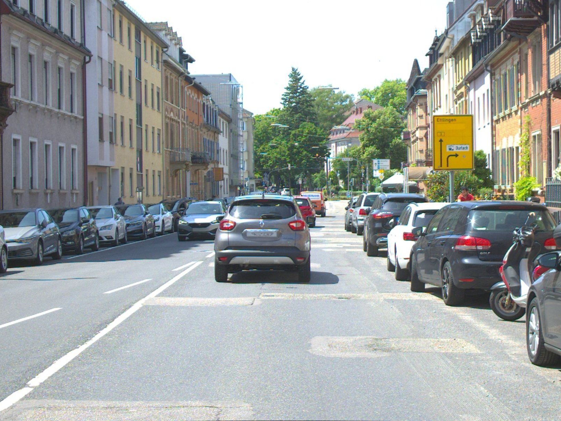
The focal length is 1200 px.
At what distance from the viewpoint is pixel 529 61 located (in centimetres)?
4781

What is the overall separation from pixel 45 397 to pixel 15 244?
2054 centimetres

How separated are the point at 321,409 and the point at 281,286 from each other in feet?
43.1

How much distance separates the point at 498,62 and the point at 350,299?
3875cm

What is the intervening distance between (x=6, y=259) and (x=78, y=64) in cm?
2613

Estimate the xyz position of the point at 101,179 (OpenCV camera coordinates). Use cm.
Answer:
(-847, -144, 5674)

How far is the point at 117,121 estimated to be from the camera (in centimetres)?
5818

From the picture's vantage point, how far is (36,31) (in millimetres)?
44571

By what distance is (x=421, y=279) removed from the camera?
19.5 m

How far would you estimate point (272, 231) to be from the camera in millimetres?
20904

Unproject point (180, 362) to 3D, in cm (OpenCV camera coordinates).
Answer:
(-99, 149, 1189)

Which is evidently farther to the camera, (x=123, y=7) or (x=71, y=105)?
(x=123, y=7)

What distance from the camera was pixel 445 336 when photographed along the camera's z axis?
1414 cm

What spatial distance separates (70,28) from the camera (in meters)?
50.7

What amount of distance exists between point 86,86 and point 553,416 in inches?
1835

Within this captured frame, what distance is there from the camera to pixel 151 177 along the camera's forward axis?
7258cm

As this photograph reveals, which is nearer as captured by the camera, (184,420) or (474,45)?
(184,420)

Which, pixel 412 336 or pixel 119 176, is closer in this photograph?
pixel 412 336

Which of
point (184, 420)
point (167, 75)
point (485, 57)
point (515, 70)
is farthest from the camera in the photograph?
point (167, 75)

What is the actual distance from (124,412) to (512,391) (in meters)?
3.29

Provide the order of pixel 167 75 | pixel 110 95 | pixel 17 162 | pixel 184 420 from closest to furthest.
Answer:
pixel 184 420, pixel 17 162, pixel 110 95, pixel 167 75

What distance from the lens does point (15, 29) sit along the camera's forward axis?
4210cm

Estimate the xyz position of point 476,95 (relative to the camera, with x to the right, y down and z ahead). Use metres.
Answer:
(11.32, -6.61, 69.37)
